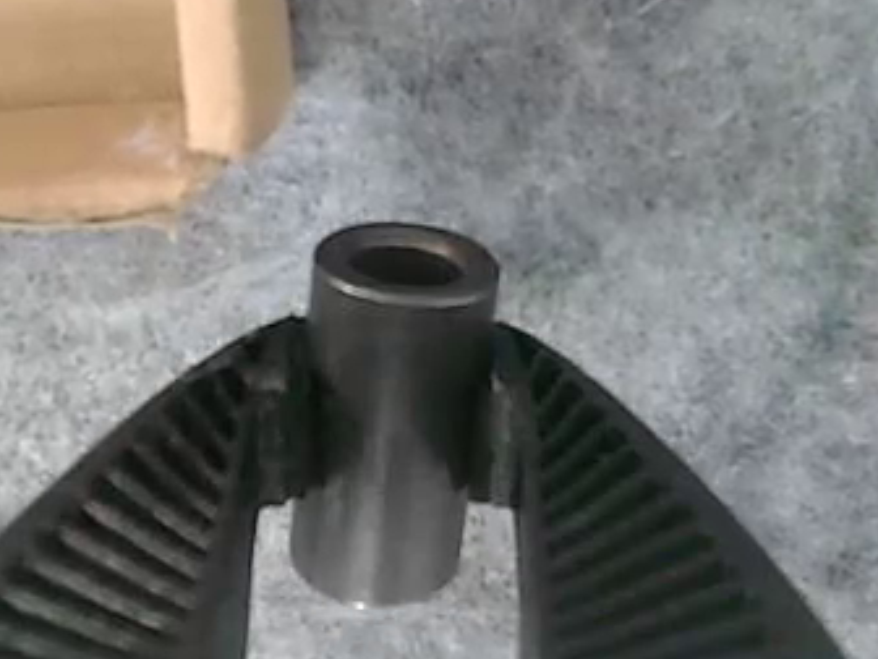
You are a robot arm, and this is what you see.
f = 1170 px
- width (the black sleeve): 17 mm
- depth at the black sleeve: 116 mm
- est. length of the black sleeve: 40 mm
